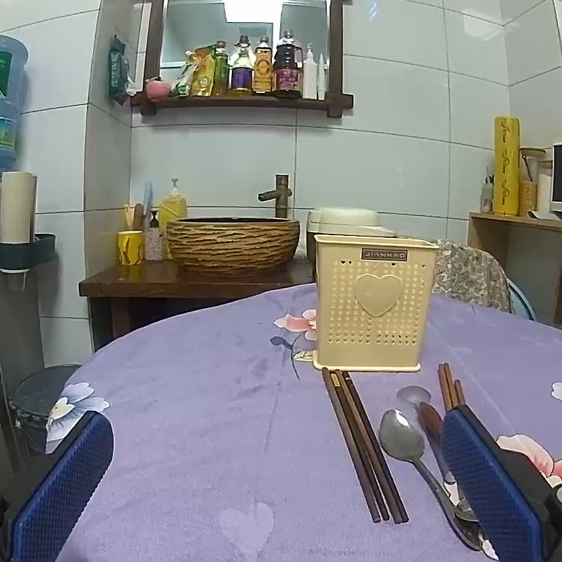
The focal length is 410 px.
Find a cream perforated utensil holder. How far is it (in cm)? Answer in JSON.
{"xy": [369, 305], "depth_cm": 46.2}
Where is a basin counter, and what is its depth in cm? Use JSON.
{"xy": [125, 284], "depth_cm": 98.9}
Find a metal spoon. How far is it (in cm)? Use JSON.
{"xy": [403, 438], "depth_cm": 31.3}
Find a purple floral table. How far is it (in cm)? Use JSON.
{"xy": [209, 448], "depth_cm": 31.8}
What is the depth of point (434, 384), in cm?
44.5
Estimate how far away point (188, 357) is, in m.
0.51
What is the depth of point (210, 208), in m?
1.42
